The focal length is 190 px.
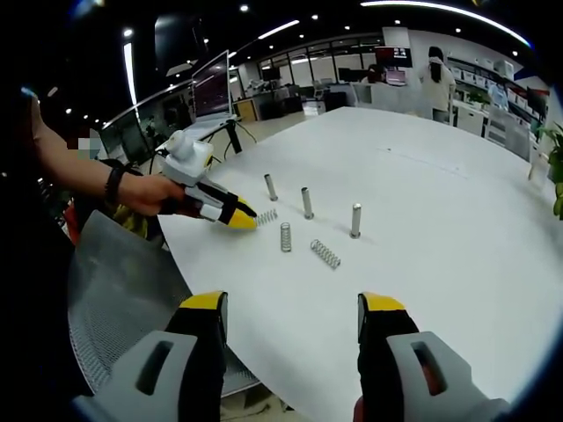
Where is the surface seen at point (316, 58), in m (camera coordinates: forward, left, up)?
(4.052, -0.816, 4.657)

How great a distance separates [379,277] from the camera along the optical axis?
8.33 inches

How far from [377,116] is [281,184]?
2.372ft

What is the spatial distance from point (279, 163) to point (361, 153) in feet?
0.777

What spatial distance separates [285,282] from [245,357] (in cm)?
11.4

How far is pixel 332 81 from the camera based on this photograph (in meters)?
4.389

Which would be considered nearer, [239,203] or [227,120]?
[239,203]

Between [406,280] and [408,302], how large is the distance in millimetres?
32

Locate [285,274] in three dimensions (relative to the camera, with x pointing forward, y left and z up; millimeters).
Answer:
(247, 5, -82)

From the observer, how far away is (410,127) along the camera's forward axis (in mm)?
617

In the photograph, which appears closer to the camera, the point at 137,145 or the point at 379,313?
the point at 379,313

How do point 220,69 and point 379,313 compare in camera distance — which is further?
point 220,69

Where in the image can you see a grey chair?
(124, 300)

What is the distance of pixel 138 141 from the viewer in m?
4.103

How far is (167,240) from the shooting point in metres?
0.360

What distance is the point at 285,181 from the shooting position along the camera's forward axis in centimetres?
43.3

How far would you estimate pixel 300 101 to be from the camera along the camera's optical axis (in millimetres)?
4586

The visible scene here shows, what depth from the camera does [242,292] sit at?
23.7 centimetres
